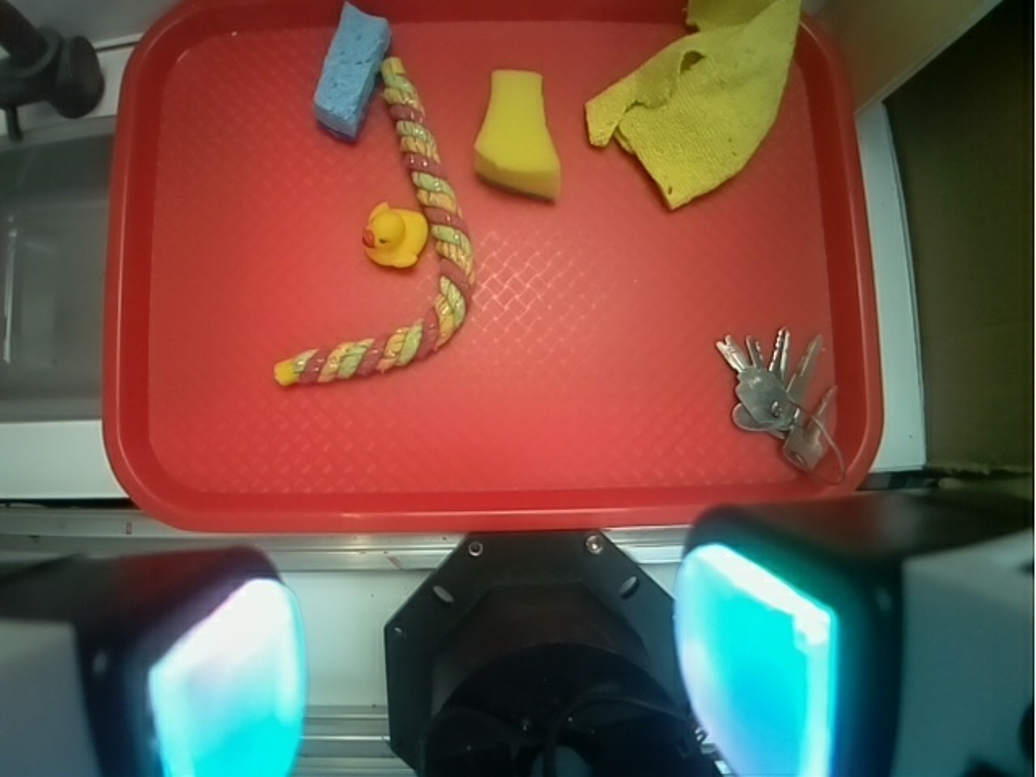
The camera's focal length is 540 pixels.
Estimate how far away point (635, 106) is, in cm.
27.8
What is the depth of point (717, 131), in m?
0.268
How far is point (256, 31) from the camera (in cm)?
29.4
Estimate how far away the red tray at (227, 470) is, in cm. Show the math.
True size ≈ 40.7 cm
Edge pixels: (109, 265), (868, 265)
Size in the image = 868 − 109 = 759 px
Distance = focal length × true size ÷ size in the image = 540 × 40.7 ÷ 759 = 29.0 cm
